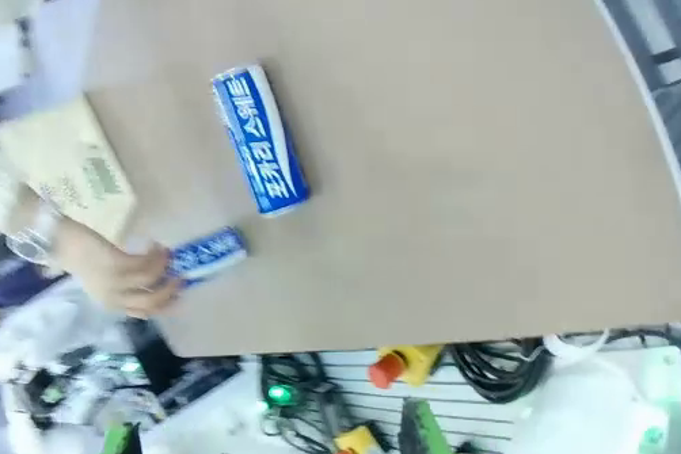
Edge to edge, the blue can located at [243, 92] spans 5 cm.
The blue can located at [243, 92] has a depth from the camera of 40 cm.
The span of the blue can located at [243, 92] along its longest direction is 13 cm.
